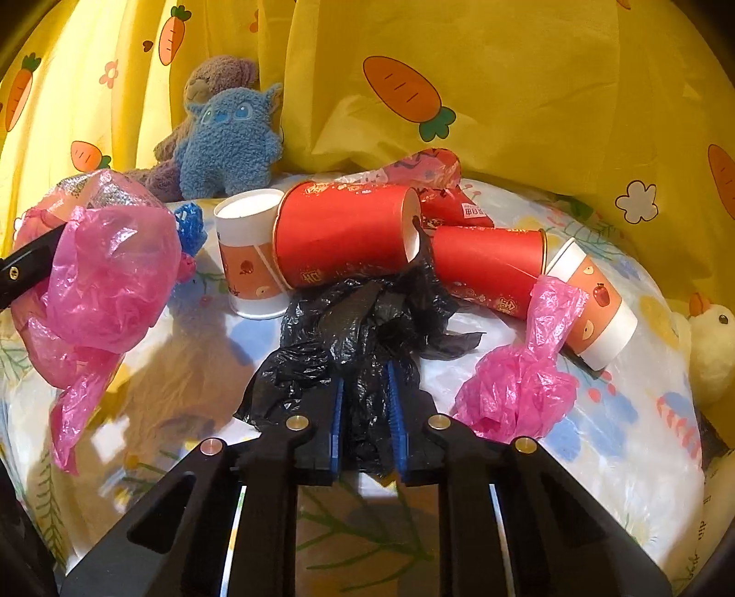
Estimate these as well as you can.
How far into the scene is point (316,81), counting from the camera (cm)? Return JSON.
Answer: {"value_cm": 28.7}
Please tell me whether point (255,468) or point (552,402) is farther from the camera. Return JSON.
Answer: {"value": "point (552,402)"}
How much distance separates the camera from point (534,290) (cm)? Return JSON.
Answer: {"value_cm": 15.0}
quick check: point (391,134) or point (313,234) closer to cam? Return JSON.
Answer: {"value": "point (313,234)"}
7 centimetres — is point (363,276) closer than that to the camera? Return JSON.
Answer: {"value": false}
